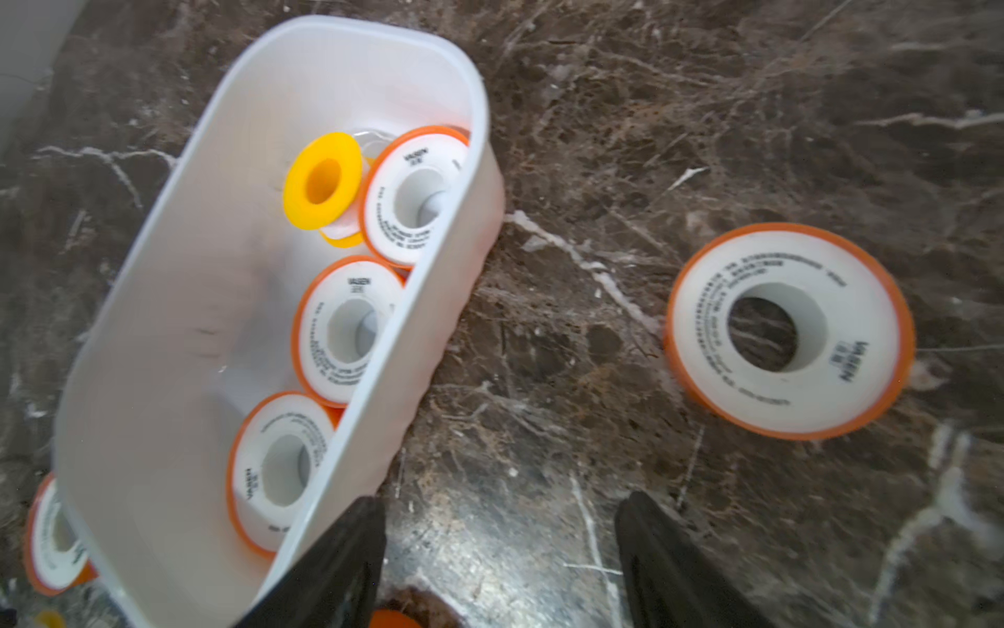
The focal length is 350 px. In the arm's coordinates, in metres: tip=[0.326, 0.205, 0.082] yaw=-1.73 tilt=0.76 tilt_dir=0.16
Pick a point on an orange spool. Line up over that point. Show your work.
Orange spool: at (788, 331)
Spot straight below the gripper: (546, 470)
Gap right in the image: about 0.101 m
Gap up in the image: about 0.055 m
Image right, in the arm's axes = (cos(yaw), sin(yaw)) = (cos(-1.73), sin(-1.73)) = (-0.159, -0.987)
Image up, in the arm's axes = (-sin(yaw), cos(yaw)) = (0.987, -0.159)
Move = gap right * image right + gap up * image up = 0.101 * (-0.159, -0.987) + 0.055 * (0.987, -0.159) = (0.038, -0.108) m
Target = tip + move = (0.326, 0.205) + (0.038, -0.108) = (0.364, 0.097) m
Distance to move = sqrt(0.038^2 + (-0.108)^2) = 0.114 m
Lined up already (within 0.02 m)? 0.114 >= 0.02, so no
